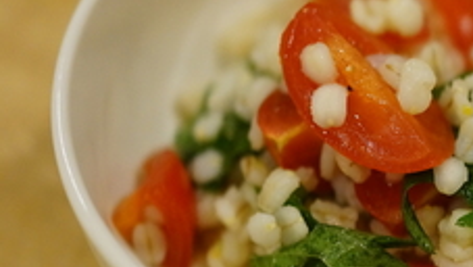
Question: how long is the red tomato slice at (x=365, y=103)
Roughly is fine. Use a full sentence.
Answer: The object referred to as the red tomato slice at (x=365, y=103) is roughly 0.03 m long.

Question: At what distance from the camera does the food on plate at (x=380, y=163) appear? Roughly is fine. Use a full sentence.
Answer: From the viewpoint of this photo, the food on plate at (x=380, y=163) is 0.23 m away.

